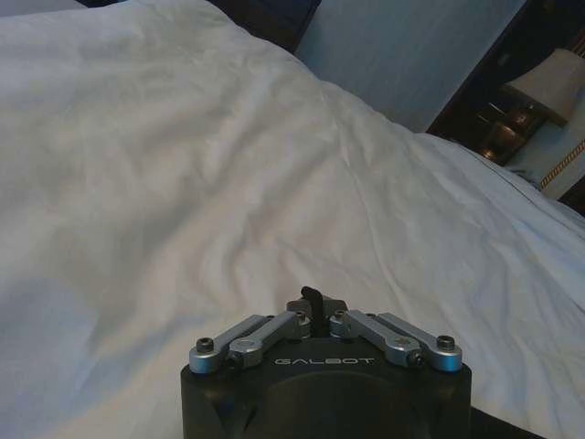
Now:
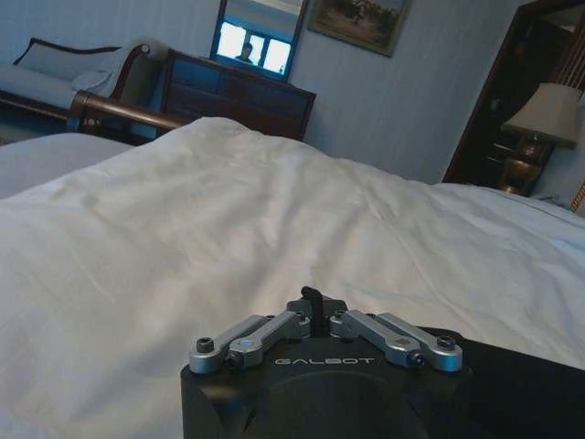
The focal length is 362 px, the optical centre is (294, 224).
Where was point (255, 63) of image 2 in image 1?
out of view
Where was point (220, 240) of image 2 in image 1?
[140, 162]
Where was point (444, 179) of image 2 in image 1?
[429, 129]
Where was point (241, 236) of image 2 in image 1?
[171, 160]
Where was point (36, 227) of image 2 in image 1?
out of view
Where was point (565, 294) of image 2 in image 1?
[509, 282]
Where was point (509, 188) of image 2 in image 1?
[489, 153]
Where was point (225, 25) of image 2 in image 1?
out of view
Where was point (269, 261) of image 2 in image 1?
[197, 198]
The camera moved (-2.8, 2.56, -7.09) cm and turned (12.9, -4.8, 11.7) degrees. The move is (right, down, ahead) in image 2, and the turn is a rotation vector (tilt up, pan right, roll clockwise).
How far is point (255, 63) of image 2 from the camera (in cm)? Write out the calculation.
In image 1: out of view, so can't triangulate
Depth by eye ≈ 315.1 cm
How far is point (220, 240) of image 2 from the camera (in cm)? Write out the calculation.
In image 1: (140, 162)
Lens distortion: small
Without the rotation = (140, 162) rotated by (-12.9, 4.8, -11.7) degrees = (174, 273)
Shift in x = 174 - 220 = -46 px
Pixels from centre = 174 - 294 = -120 px
Depth = (focal length × move right - pixels from centre × move ahead) / shift = (362 × (-2.8) - (-120) × (-7.09)) / (-46) = (-1013.6 - 850.8) / (-46) = -1864.4 / (-46) = 40.5 cm
